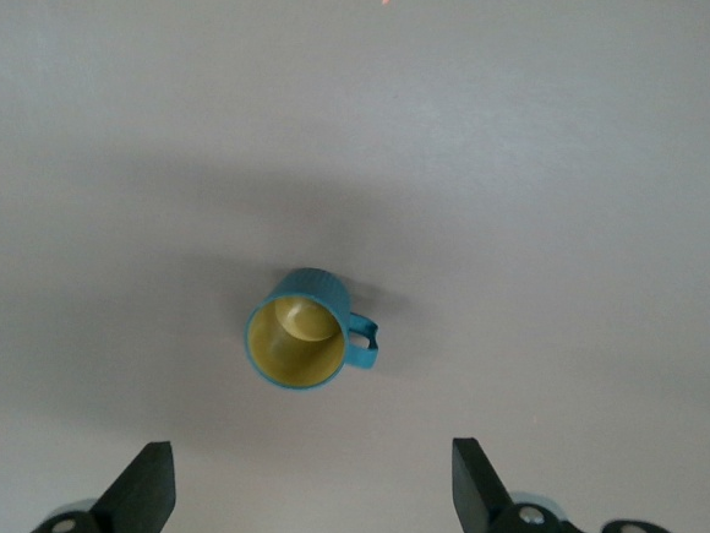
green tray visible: No.
